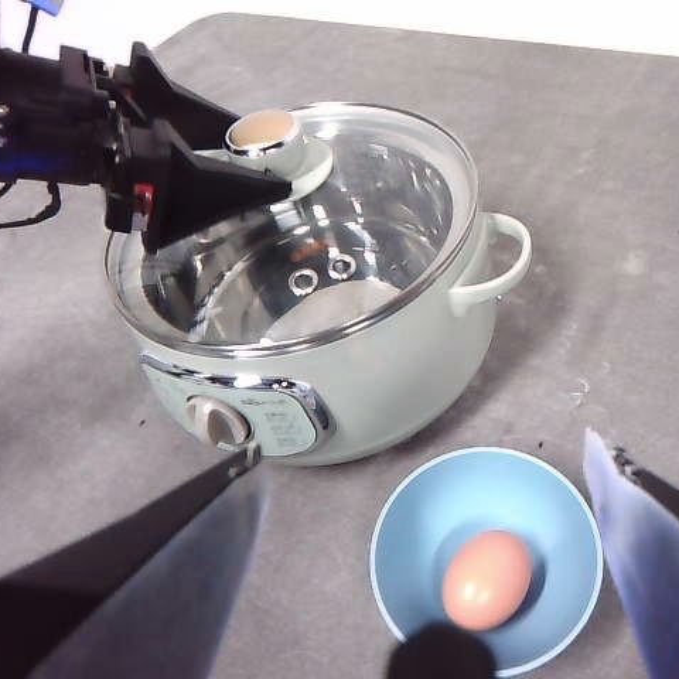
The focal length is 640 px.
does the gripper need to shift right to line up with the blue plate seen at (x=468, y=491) yes
